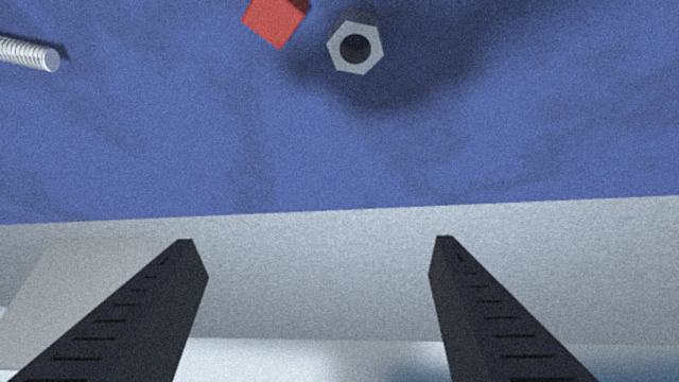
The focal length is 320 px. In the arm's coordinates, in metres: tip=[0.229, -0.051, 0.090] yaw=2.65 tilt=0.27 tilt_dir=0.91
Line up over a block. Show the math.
Block: at (275, 18)
Where the gripper would land: (340, 10)
Gap right in the image ≈ -0.037 m
Gap up in the image ≈ 0.005 m (as if seen from straight overhead; perspective puts the point's pixel below the landing spot)
Image right, in the arm's axes = (cos(yaw), sin(yaw)) = (cos(2.65), sin(2.65)) = (-0.882, 0.472)
Image up, in the arm's axes = (-sin(yaw), cos(yaw)) = (-0.472, -0.882)
Move = gap right × image right + gap up × image up = -0.037 × (-0.882, 0.472) + 0.005 × (-0.472, -0.882) = (0.030, -0.022) m
New position = tip + move = (0.229, -0.051) + (0.030, -0.022) = (0.259, -0.073) m
Length of the move = √(0.030² + (-0.022)²) = 0.037 m
Lined up already (within 0.02 m)? 0.037 ≥ 0.02, so no
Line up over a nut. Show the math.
Nut: at (350, 56)
Where the gripper would land: (340, 10)
Gap right in the image ≈ 0.006 m
Gap up in the image ≈ -0.026 m
Image right, in the arm's axes = (cos(yaw), sin(yaw)) = (cos(2.65), sin(2.65)) = (-0.882, 0.472)
Image up, in the arm's axes = (-sin(yaw), cos(yaw)) = (-0.472, -0.882)
Move = gap right × image right + gap up × image up = 0.006 × (-0.882, 0.472) + (-0.026) × (-0.472, -0.882) = (0.007, 0.026) m
New position = tip + move = (0.229, -0.051) + (0.007, 0.026) = (0.236, -0.025) m
Length of the move = √(0.007² + 0.026²) = 0.027 m
Lined up already (within 0.02 m)? 0.027 ≥ 0.02, so no
